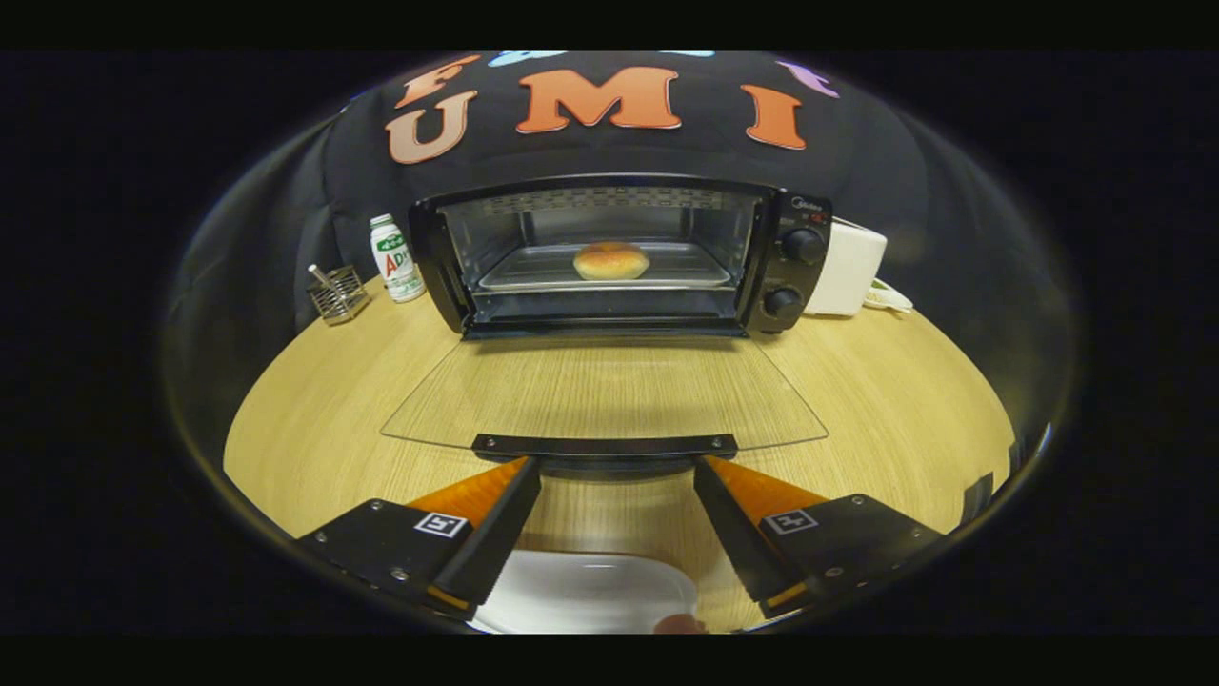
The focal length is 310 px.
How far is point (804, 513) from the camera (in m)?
0.076
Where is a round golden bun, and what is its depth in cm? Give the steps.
Position in the image: (607, 260)
Edges: (573, 261), (649, 261)
Apparent size = 649 − 573 = 76 px
Physical size ≈ 7.3 cm
Distance from the camera = focal length × physical size / apparent size = 310 × 7.3 / 76 = 29.8 cm
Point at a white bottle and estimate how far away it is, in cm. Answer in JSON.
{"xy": [391, 253], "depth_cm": 36.6}
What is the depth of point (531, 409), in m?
0.255
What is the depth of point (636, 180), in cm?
19.0
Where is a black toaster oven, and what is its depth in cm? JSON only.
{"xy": [729, 236], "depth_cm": 26.8}
